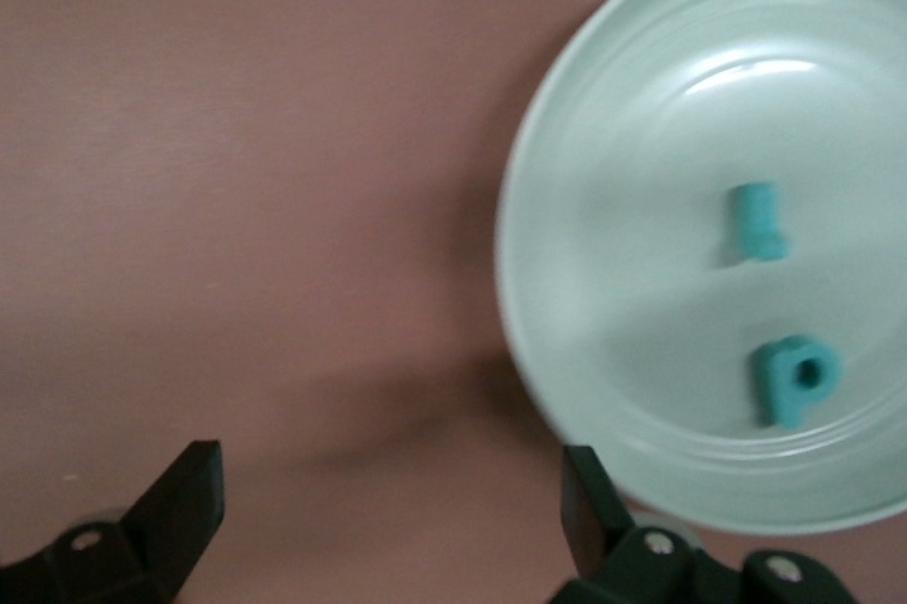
- the plate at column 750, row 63 in-plane fingertip correction: Right: 5 in, then up: 5 in.
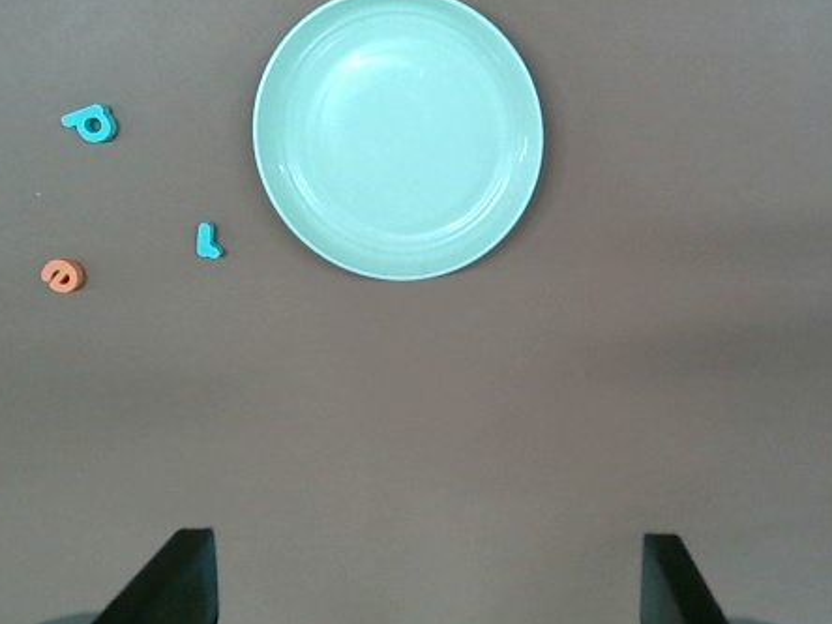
- the blue plate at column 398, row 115 in-plane fingertip correction: Left: 2 in, then up: 5 in.
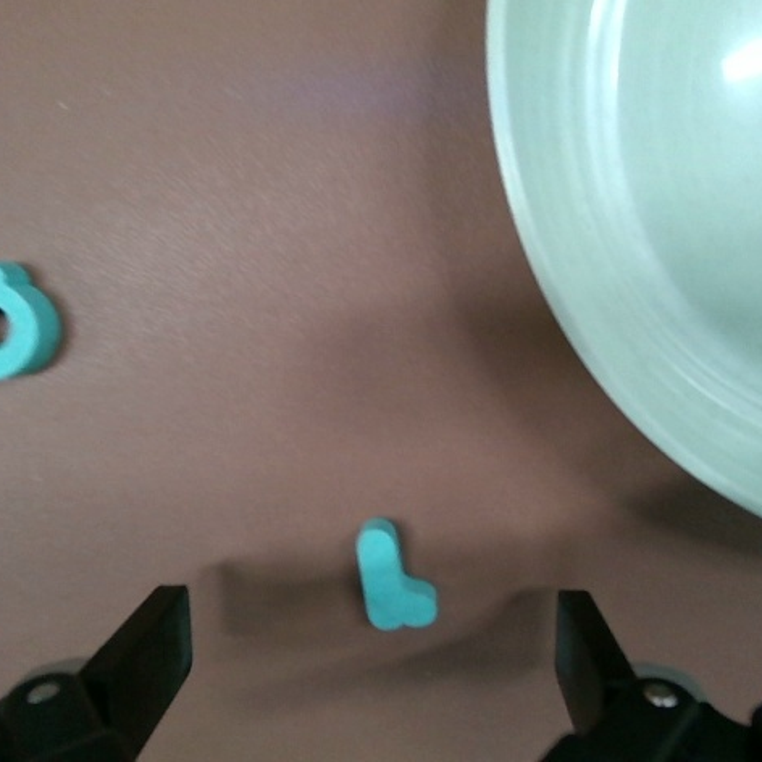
- the plate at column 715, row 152 in-plane fingertip correction: Right: 3 in, then up: 4 in.
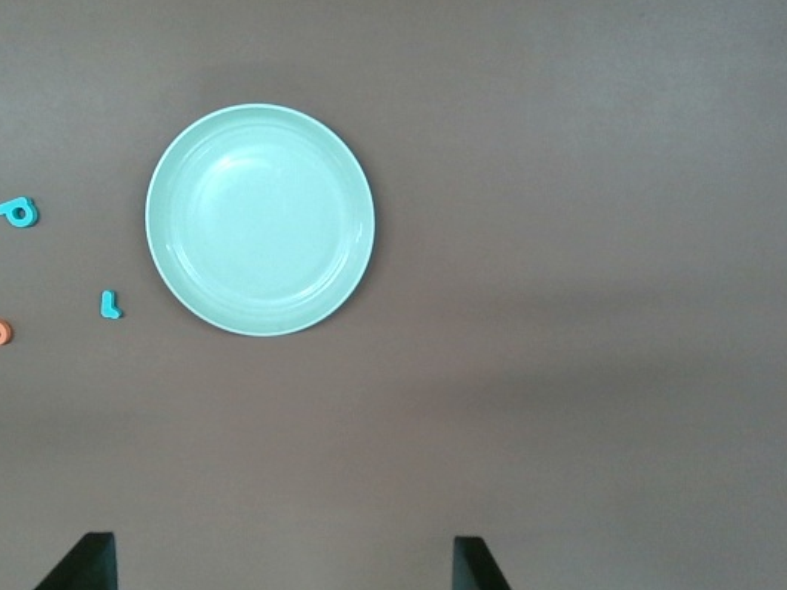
- the blue plate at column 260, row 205 in-plane fingertip correction: Left: 2 in, then up: 5 in.
